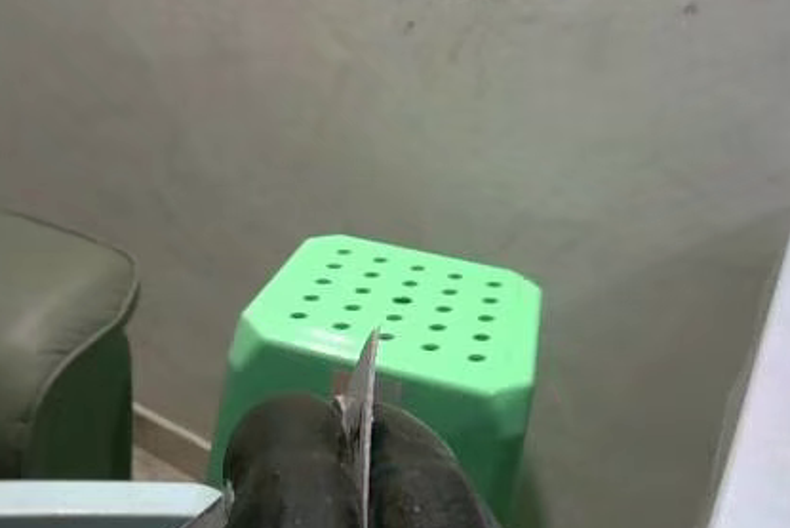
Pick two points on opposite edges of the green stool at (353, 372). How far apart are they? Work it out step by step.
Real span ≈ 25.1 cm
Opposite edges: (232, 350), (529, 405)
Span in the image = √((529 - 232)² + (405 - 350)²) = 302 px
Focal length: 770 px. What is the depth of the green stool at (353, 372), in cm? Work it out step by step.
Distance = focal length × real span / span in the image = 770 × 25.1 / 302 = 64.0 cm
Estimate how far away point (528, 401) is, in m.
0.613
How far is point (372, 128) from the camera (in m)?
0.890
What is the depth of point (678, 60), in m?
0.725
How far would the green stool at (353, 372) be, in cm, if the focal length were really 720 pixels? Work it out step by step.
Distance = focal length × real span / span in the image = 720 × 25.1 / 302 = 59.8 cm
